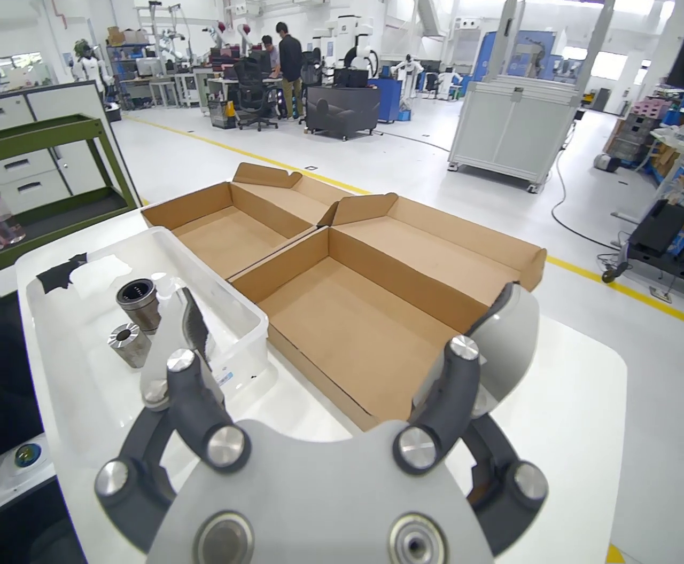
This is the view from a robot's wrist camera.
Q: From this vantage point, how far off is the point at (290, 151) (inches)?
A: 111.7 inches
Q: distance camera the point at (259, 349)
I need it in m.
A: 0.292 meters
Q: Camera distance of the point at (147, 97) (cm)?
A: 460.8 centimeters
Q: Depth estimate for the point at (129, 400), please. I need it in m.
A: 0.300 meters
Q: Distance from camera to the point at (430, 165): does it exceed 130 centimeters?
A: yes
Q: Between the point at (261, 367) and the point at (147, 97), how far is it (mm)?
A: 6447 millimeters
